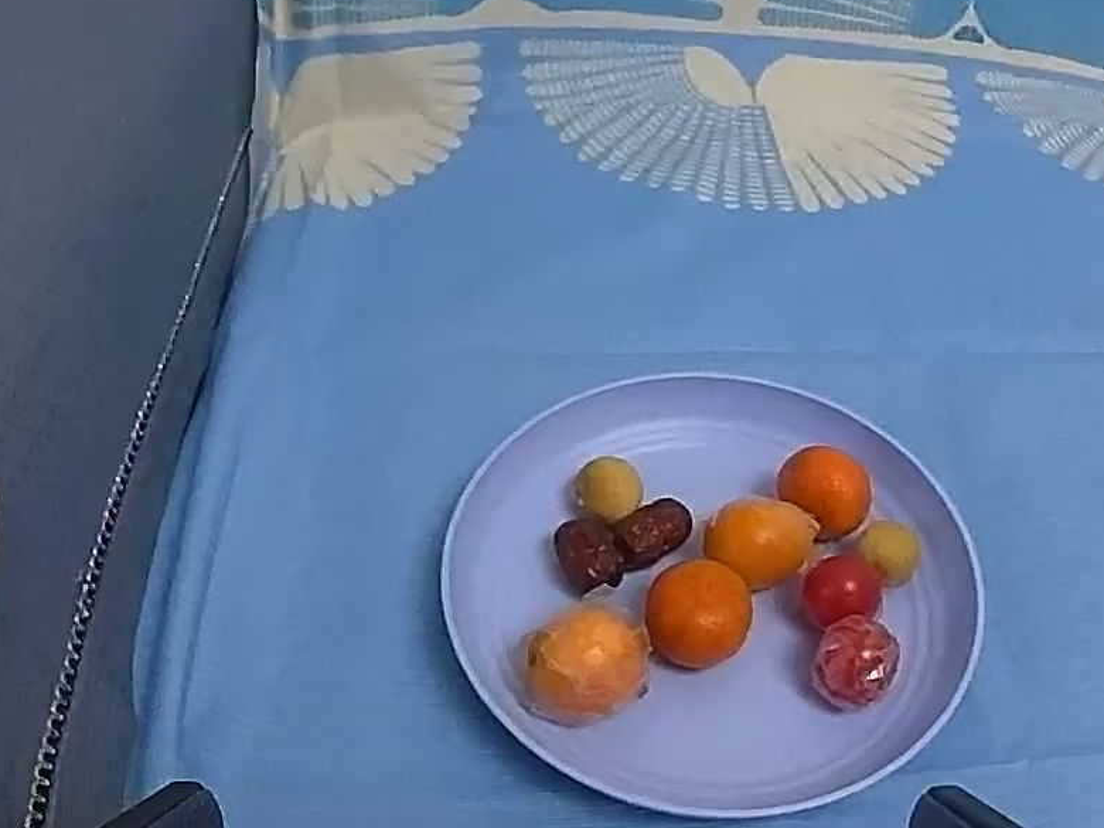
Operator: Does the plate @ (733, 740) measure more than 10 cm in width?
Robot: Yep.
Operator: Horizontal centring check: should the plate @ (733, 740) move left or right, with the camera held still?
Robot: Left.
Operator: Considering only horizontal position, should the red fruit @ (859, 657) be moved right or left to be centred in the frame?
Robot: Left.
